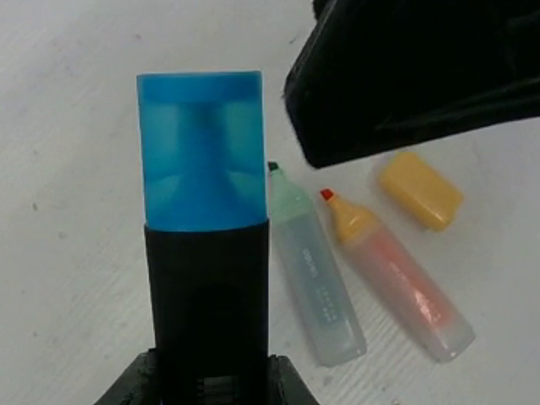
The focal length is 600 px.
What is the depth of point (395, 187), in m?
0.29
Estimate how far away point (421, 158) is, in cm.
31.4
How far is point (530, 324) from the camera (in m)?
0.31
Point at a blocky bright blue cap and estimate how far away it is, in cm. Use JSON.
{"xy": [201, 120], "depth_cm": 11.9}
